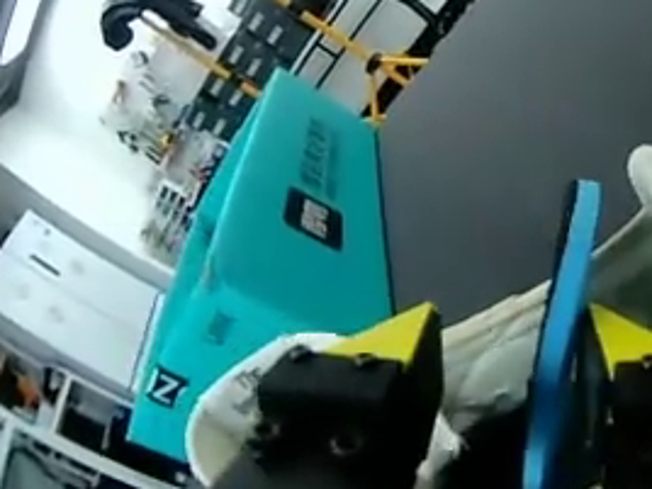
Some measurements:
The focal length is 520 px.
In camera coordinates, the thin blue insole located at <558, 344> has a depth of 0.100 meters.
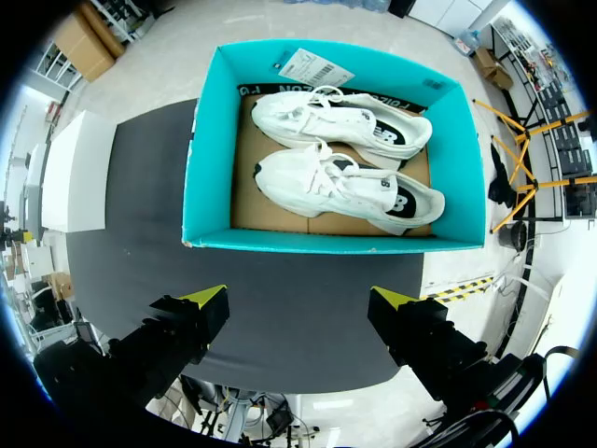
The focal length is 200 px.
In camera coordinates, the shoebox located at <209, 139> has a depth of 0.225 meters.
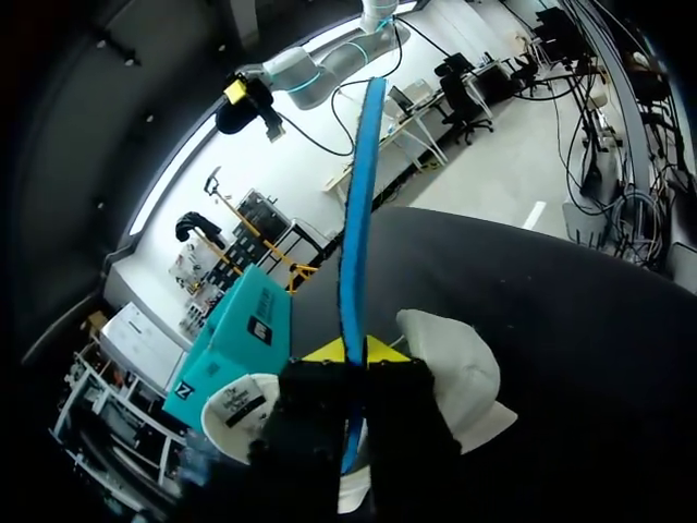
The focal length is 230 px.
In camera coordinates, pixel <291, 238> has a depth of 3.048 meters.
